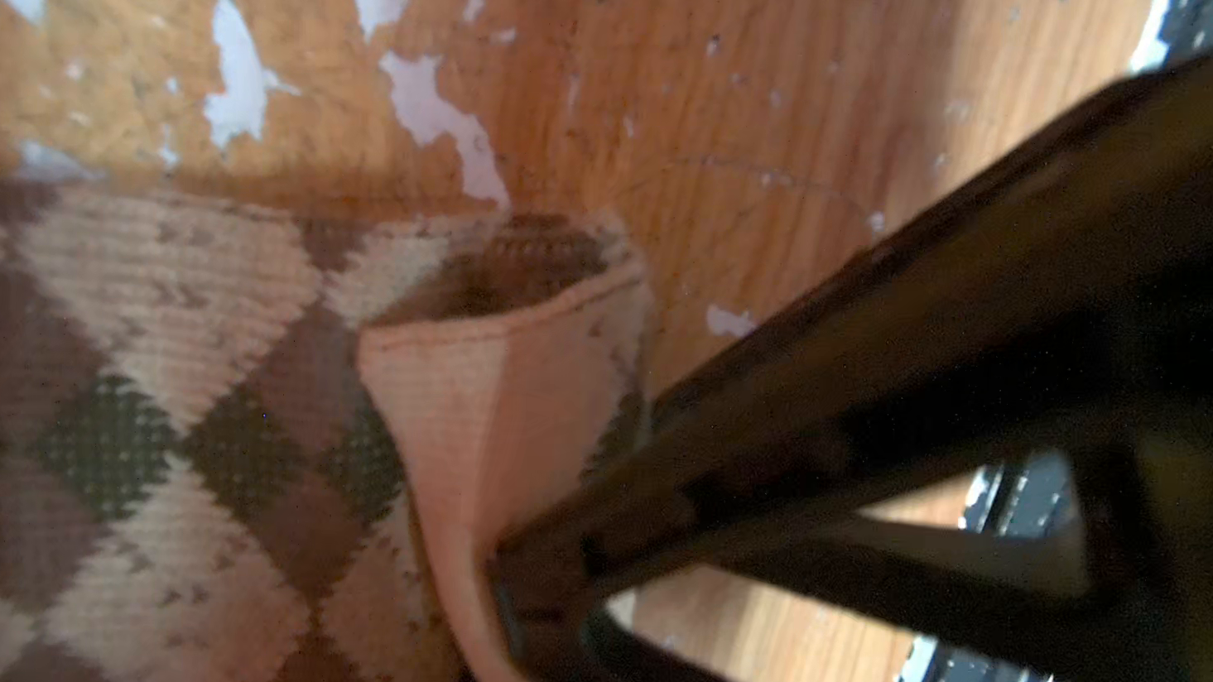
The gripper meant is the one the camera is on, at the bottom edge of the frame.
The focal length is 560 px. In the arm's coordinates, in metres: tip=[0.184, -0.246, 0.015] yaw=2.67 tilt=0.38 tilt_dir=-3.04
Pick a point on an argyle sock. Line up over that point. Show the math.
Argyle sock: at (120, 420)
Going straight down, the gripper lands at: (534, 662)
Offset right in the picture ≈ -0.052 m
Offset up in the picture ≈ 0.047 m
Picture right, in the arm's axes = (cos(yaw), sin(yaw)) = (cos(2.67), sin(2.67)) = (-0.891, 0.454)
Picture up, in the arm's axes = (-sin(yaw), cos(yaw)) = (-0.454, -0.891)
Move = offset right × picture right + offset up × picture up = -0.052 × (-0.891, 0.454) + 0.047 × (-0.454, -0.891) = (0.025, -0.065) m
New position = tip + move = (0.184, -0.246) + (0.025, -0.065) = (0.209, -0.311) m
Length of the move = √(0.025² + (-0.065)²) = 0.070 m
Lined up before the move (within 0.02 m)? 0.070 ≥ 0.02, so no
